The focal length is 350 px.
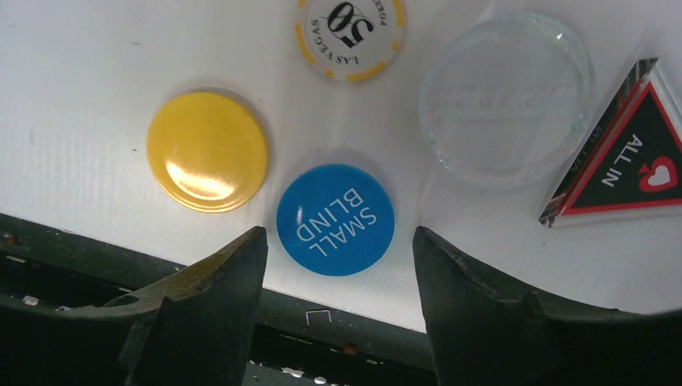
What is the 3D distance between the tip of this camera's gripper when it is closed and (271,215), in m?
0.031

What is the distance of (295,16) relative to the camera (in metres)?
0.128

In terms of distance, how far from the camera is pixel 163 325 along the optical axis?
6.2 centimetres

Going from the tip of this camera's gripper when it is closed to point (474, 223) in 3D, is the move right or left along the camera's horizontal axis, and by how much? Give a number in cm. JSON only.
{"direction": "right", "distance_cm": 5.8}

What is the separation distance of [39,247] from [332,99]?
0.519 feet

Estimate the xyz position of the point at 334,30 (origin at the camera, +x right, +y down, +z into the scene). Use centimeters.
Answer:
(-0.3, -6.1, 12.9)

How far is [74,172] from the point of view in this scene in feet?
0.491

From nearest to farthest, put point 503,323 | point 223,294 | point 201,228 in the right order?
point 503,323 < point 223,294 < point 201,228

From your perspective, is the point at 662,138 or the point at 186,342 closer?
the point at 186,342

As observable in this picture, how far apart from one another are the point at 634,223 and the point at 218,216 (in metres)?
0.180

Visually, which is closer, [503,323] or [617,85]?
[503,323]

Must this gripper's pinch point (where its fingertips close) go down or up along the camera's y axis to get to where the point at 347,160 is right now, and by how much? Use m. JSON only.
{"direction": "up", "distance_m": 0.030}

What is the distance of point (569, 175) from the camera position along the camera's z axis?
0.140 metres

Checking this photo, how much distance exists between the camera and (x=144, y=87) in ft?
0.453

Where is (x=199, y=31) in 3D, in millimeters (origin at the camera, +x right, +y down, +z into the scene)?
(-55, -62, 131)

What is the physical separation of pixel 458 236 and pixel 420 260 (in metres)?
0.027

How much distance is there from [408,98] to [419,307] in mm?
95

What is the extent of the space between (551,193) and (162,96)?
0.165 meters

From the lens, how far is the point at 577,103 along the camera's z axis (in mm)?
133

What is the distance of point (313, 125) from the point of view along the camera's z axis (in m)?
0.140

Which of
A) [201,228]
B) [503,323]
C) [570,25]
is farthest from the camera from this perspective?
[201,228]

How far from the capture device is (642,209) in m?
0.140

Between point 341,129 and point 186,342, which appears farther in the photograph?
point 341,129

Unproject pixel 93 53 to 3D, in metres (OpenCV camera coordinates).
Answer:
(-0.099, -0.055, 0.135)

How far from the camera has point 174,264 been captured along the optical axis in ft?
0.533

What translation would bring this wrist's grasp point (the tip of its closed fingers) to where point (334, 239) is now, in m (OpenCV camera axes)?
(-0.003, 0.003, 0.000)
